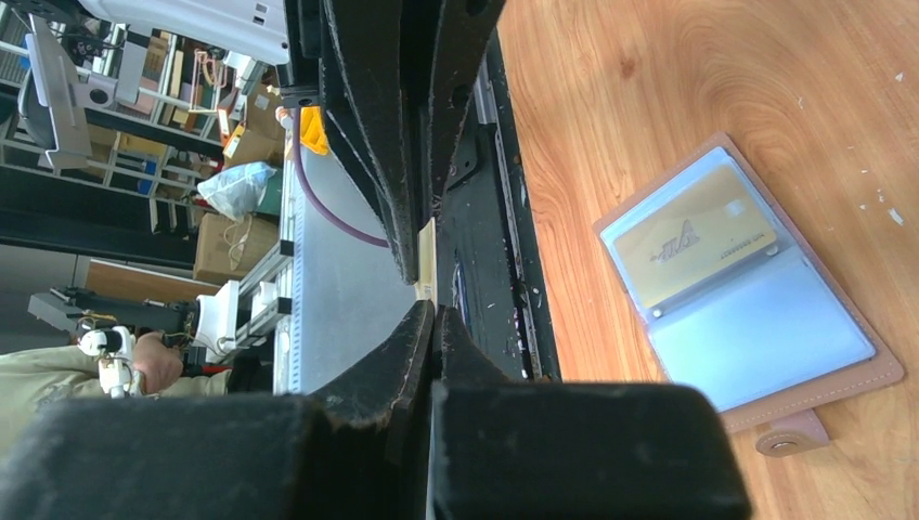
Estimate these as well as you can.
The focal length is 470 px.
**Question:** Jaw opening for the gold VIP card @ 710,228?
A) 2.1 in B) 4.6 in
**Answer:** A

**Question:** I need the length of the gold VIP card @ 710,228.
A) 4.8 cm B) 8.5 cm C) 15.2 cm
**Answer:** B

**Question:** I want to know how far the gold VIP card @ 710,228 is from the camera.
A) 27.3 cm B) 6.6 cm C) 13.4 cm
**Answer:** A

